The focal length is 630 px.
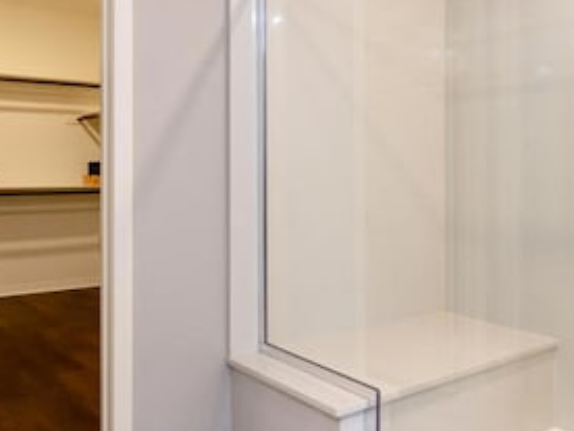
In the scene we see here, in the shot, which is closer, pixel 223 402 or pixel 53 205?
pixel 223 402

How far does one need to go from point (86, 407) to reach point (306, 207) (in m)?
1.67

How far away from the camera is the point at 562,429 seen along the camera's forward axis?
212cm

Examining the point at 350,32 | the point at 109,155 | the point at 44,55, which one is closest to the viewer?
the point at 109,155

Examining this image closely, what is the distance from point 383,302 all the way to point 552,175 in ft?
2.80

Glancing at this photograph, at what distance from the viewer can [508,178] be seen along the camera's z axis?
2479 mm

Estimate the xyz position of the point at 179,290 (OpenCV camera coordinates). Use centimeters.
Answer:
(-35, 25, 230)

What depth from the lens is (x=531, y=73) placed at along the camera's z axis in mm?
2341

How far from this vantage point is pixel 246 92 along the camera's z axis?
238cm

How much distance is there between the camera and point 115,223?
2176mm

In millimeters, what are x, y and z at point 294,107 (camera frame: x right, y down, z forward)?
(39, -424, 2475)

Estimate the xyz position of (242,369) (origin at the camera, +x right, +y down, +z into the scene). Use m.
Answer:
(-0.14, 0.53, 2.33)

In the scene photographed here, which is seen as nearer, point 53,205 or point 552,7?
point 552,7

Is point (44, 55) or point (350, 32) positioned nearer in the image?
point (350, 32)

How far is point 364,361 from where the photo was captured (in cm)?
229

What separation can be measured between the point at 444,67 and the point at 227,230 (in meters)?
1.16

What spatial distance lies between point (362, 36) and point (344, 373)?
1342 mm

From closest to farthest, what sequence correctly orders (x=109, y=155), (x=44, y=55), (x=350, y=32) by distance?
(x=109, y=155) < (x=350, y=32) < (x=44, y=55)

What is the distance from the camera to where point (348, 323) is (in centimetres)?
252

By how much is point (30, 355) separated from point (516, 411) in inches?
125

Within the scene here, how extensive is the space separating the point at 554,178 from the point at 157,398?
1584mm

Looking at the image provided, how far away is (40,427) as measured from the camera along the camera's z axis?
3.16 meters

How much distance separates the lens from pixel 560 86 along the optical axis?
85.4 inches
